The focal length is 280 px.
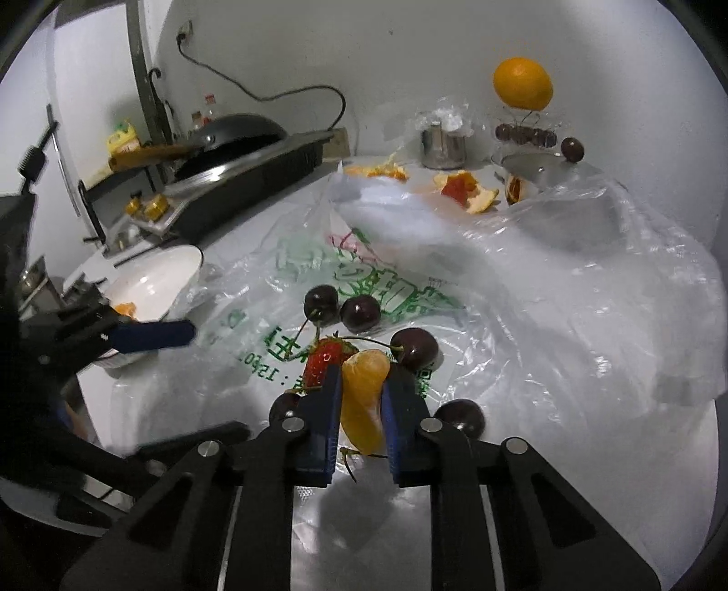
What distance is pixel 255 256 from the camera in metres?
0.241

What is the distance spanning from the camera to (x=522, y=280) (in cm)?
12.1

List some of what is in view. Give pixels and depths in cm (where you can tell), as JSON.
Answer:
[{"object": "strawberry", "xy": [326, 359]}, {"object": "whole orange", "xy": [523, 84], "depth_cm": 25.4}, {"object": "orange segment", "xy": [364, 400], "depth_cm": 11.0}, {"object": "clear plastic bag", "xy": [523, 291]}, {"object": "black pan", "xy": [237, 132], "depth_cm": 47.0}, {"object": "metal cup", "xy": [444, 146], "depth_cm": 42.2}]

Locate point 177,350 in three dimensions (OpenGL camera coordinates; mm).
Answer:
(-161, -47, -206)

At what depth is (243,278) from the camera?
0.785ft

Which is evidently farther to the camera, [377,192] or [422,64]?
[422,64]

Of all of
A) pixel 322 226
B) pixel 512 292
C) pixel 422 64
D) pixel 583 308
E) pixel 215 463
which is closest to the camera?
pixel 215 463

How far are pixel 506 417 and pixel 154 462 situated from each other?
0.163 metres

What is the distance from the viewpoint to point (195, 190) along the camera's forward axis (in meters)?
0.336

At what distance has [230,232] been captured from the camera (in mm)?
387

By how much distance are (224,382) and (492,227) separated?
19.4cm

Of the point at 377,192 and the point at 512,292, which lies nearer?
the point at 512,292

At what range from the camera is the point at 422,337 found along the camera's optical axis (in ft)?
0.529

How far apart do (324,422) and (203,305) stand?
0.634 feet

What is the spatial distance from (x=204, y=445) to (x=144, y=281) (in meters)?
0.344

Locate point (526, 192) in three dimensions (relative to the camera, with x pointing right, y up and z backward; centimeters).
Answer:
(17.4, 11.0, -24.3)

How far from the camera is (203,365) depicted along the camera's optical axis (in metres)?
0.191

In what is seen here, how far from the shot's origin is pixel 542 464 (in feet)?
0.180
